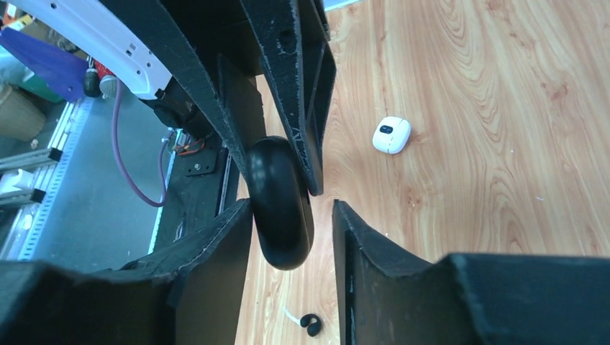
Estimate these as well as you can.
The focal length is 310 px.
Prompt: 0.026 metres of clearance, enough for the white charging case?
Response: no

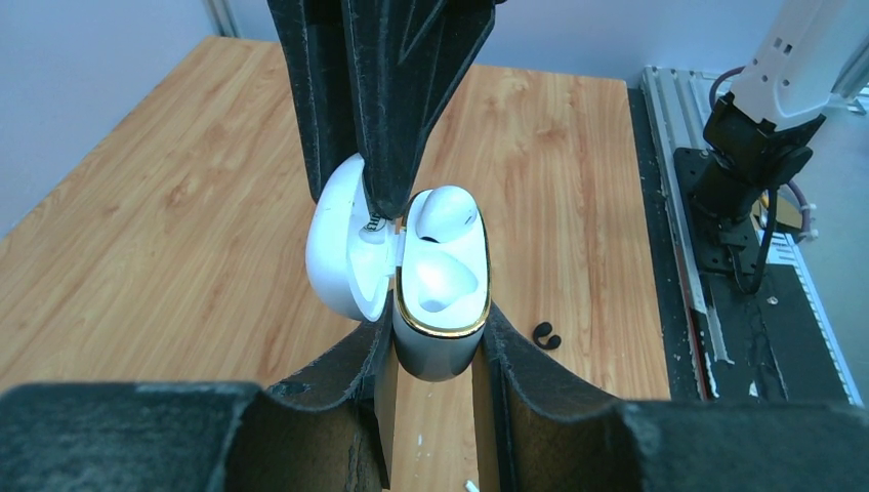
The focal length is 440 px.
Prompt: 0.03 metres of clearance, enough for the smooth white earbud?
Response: yes

